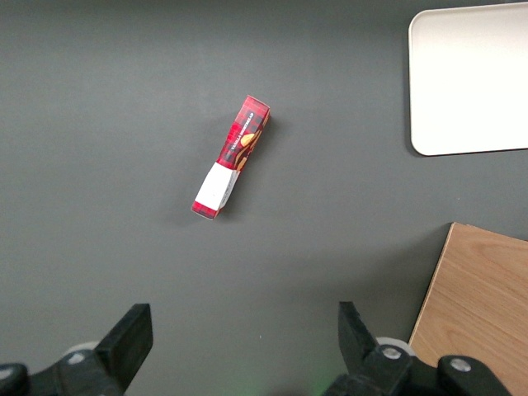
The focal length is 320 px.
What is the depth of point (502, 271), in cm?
48.5
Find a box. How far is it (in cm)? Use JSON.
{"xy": [253, 115], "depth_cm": 50.8}
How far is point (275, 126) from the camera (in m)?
0.609
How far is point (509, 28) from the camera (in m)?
0.595
